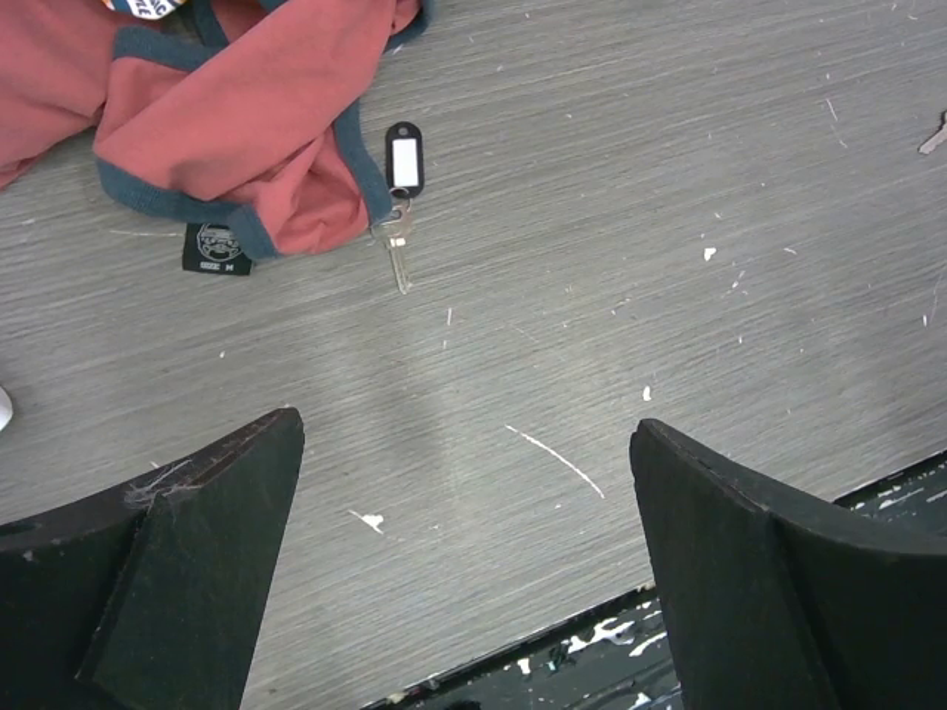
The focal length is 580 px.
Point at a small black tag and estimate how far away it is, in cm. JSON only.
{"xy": [212, 250], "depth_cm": 32.2}
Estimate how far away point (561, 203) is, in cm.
37.1
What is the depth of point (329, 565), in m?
0.329
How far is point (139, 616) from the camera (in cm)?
7.8
